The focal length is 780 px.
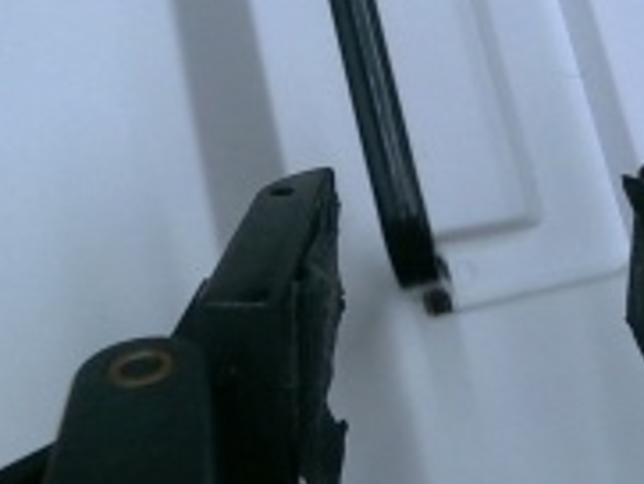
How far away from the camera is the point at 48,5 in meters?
0.219

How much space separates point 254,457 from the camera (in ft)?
0.254

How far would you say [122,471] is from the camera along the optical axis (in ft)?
0.194

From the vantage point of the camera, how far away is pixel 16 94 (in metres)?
0.213

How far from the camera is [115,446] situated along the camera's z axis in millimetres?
62

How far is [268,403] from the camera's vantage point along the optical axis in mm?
75

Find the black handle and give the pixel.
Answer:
(357, 44)

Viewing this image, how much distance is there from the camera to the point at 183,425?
6.3 centimetres

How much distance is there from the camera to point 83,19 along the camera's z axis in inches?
8.68
